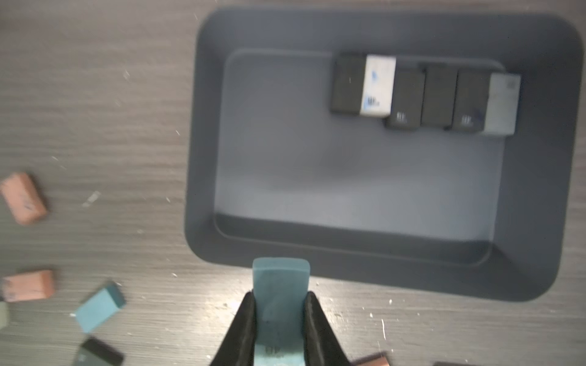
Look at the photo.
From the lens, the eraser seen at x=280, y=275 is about 3.3 in away.
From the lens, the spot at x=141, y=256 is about 8.3 in away.
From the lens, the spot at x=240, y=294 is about 7.9 in away.
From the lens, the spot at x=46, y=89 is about 8.4 in away.
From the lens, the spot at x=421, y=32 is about 6.1 in away.
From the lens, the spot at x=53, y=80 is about 8.4 in away.
